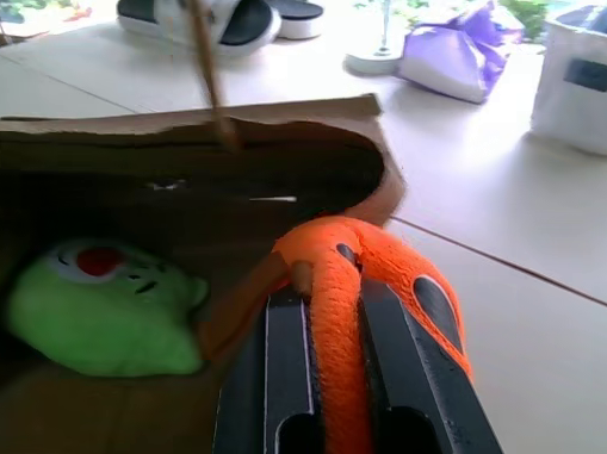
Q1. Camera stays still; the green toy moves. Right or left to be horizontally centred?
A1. right

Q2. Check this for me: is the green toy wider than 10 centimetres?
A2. nope

